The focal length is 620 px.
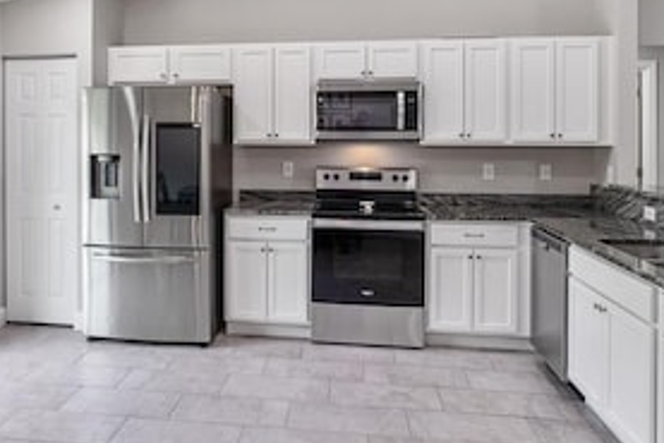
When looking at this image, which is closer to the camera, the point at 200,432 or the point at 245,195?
the point at 200,432

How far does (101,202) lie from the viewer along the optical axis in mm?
4182

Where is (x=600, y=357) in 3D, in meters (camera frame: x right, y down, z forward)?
(1.24, 0.62, 3.25)

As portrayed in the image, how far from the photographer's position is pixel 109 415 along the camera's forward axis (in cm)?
329

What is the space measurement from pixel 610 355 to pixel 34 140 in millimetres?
3914

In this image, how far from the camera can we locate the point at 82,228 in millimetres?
4264

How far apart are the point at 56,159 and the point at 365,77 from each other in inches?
93.6

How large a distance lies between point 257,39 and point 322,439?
9.89ft

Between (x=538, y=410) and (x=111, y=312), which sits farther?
(x=111, y=312)

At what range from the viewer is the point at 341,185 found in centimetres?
471

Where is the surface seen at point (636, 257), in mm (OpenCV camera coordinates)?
(1408, 138, 3174)

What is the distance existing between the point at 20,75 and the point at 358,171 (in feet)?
8.74

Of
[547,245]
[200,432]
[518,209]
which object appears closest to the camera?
[200,432]

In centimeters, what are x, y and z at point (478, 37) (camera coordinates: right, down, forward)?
(107, -141, 466)

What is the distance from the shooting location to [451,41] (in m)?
4.35

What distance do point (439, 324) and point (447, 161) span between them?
48.0 inches

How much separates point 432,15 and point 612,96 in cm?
139

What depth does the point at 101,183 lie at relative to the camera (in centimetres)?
418

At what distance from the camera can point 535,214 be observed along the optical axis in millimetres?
4574

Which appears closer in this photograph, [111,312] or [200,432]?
[200,432]

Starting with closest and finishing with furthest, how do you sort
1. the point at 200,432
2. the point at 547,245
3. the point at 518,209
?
1. the point at 200,432
2. the point at 547,245
3. the point at 518,209

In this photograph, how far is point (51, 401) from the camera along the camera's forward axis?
3408mm

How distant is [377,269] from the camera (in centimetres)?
438
